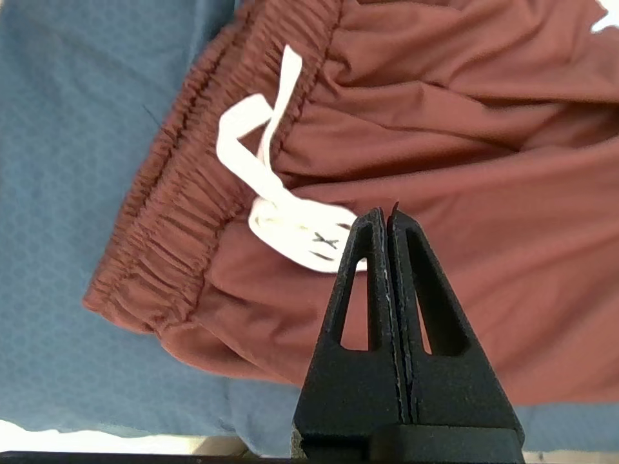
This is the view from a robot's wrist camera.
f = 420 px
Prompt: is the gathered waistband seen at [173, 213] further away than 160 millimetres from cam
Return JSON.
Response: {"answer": true}

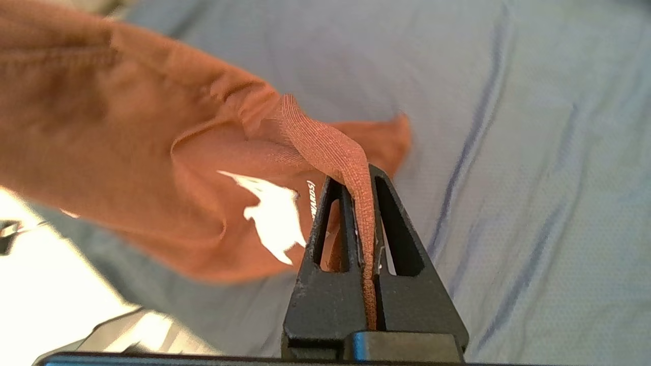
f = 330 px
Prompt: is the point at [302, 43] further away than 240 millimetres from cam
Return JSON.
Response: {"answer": true}

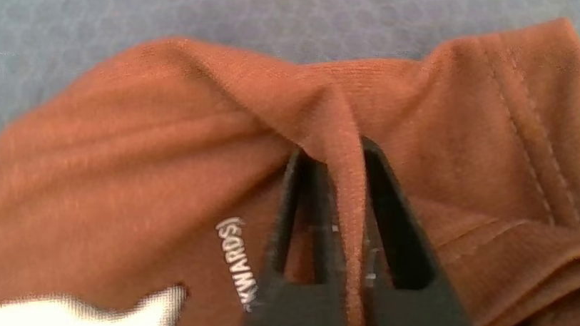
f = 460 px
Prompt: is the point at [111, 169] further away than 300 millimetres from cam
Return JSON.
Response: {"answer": false}

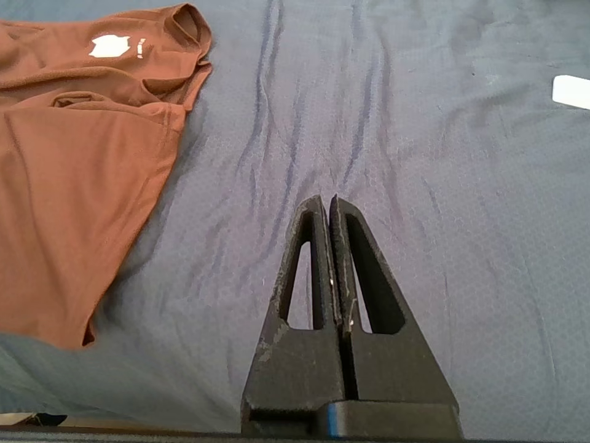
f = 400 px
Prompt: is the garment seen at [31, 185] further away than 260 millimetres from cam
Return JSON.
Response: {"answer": true}

